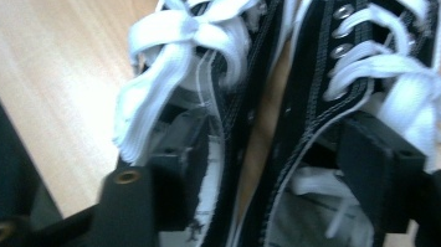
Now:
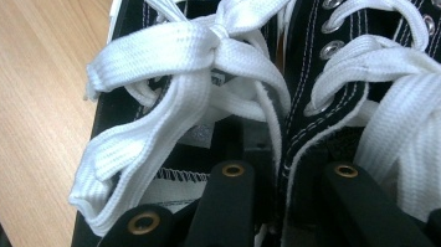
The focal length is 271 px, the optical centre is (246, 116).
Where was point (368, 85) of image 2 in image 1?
moved
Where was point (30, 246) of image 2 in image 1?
[61, 185]
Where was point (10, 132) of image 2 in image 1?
[39, 79]
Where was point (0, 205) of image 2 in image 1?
[33, 147]
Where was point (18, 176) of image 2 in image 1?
[47, 121]
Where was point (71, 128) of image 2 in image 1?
[94, 74]
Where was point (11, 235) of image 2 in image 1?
[45, 174]
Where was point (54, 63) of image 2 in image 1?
[76, 13]
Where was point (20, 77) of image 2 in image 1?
[46, 27]
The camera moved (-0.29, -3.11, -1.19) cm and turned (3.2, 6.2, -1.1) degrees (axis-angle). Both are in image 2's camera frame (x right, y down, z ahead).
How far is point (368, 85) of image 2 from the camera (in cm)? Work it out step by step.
Match in image 1: it moved, so can't triangulate
Depth by eye ≈ 8.5 cm
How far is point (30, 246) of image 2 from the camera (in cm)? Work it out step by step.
Match in image 1: (61, 185)
Lens distortion: small
Without the rotation = (61, 185) rotated by (-3.2, -6.2, 1.1) degrees = (9, 204)
Parallax in y = 204 − 246 = -42 px
Pixels from centre = 204 − 116 = 88 px
Depth = (focal length × move down − pixels from centre × move ahead) / parallax = (271 × (-3.11) − 88 × (-1.19)) / (-42) = (-842.81 − (-104.72)) / (-42) = -738.09 / (-42) = 17.6 cm
